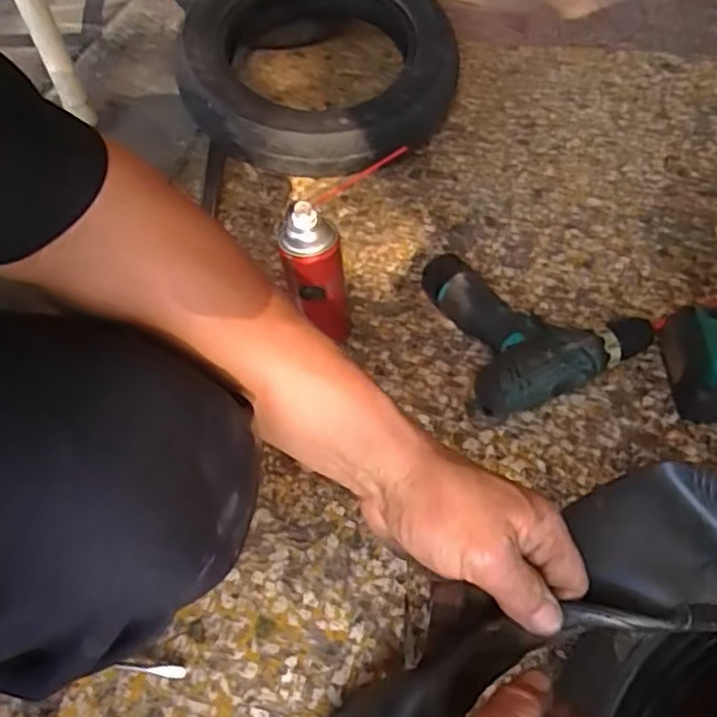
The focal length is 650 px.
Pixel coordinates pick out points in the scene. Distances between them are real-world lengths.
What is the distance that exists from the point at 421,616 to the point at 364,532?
0.085 metres

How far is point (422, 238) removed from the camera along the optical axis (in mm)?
791

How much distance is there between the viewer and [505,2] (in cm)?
109.6

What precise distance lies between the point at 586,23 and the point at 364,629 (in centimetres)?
98.4

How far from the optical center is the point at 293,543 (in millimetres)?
581

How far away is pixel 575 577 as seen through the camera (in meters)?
0.327

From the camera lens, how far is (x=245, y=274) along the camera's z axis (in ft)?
1.077

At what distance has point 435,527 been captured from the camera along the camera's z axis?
305 millimetres

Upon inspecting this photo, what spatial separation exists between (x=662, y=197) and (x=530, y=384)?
362 mm

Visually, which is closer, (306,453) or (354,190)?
(306,453)

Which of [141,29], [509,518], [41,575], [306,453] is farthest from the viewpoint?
[141,29]

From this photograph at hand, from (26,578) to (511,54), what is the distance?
1009mm

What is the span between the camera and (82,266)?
0.311 m

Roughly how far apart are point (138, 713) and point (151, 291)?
370mm

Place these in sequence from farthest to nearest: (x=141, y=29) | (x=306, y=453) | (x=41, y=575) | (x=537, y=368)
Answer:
(x=141, y=29) → (x=537, y=368) → (x=306, y=453) → (x=41, y=575)

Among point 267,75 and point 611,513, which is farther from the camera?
point 267,75

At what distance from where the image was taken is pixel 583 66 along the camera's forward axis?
3.178 ft

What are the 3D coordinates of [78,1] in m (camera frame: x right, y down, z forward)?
(-0.456, -0.582, 1.053)

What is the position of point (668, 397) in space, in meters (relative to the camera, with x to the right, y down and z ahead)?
(0.304, 0.038, 0.635)

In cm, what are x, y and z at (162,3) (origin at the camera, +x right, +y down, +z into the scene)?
(-31.1, -56.4, 102.5)

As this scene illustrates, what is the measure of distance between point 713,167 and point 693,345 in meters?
0.344

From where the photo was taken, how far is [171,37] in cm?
99.8
